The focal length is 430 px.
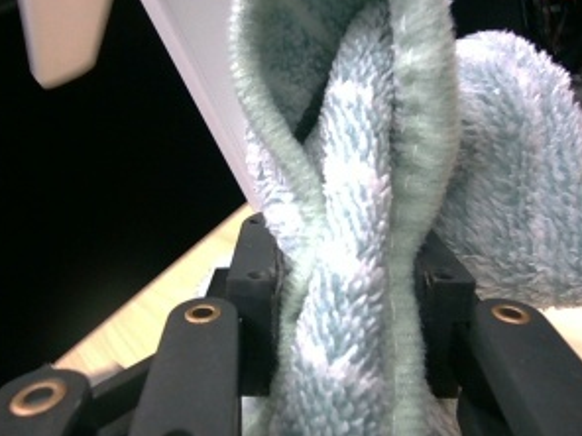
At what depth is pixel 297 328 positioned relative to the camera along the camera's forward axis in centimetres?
7.4

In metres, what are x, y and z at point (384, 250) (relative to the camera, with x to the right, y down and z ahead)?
(0.016, 0.006, 0.074)

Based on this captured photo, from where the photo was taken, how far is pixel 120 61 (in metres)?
1.08

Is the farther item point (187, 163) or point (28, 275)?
point (187, 163)

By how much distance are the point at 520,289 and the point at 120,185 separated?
3.766 feet

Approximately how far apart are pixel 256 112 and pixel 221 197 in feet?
4.01

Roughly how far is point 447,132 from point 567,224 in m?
0.04

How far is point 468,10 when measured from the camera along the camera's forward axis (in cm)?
151.4

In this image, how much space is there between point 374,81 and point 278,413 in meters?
0.06

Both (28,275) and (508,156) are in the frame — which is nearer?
(508,156)

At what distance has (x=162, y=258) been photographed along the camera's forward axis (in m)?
1.21

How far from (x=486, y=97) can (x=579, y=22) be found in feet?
6.96

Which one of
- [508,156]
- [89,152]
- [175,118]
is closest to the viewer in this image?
[508,156]

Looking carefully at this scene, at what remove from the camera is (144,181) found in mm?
1153

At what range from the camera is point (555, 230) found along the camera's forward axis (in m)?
0.09

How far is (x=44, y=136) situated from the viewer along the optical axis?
3.328ft

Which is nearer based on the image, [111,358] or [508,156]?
[508,156]

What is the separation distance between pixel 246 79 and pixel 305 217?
2.8cm

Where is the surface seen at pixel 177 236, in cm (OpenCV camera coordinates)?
(-32.4, 5.4, 122.9)

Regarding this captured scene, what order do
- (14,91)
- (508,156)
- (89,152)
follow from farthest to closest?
(89,152), (14,91), (508,156)

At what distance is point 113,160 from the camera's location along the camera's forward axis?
1.11m

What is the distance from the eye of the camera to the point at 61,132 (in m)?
1.03

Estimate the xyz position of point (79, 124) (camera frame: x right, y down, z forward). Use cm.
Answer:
(-52.2, -23.1, 105.2)
